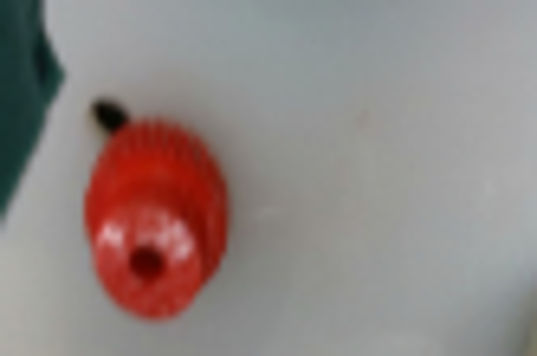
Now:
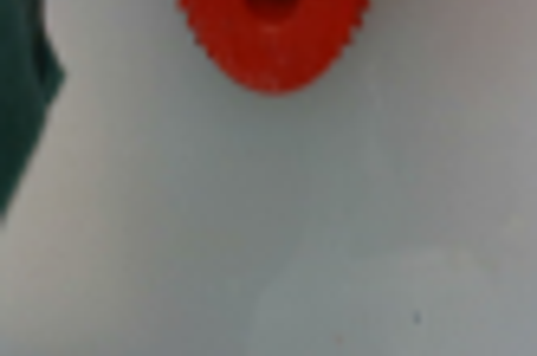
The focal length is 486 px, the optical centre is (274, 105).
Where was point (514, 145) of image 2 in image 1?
out of view
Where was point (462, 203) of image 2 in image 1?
out of view
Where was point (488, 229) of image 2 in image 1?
out of view
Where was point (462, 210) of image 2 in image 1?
out of view
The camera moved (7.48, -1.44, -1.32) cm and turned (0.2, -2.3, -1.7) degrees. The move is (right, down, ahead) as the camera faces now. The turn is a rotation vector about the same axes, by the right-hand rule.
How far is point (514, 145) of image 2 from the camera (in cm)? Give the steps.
Match in image 1: out of view, so can't triangulate
Depth by eye ≈ 24.1 cm
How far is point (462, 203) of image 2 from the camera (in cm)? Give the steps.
Match in image 1: out of view, so can't triangulate
Depth by eye ≈ 25.4 cm
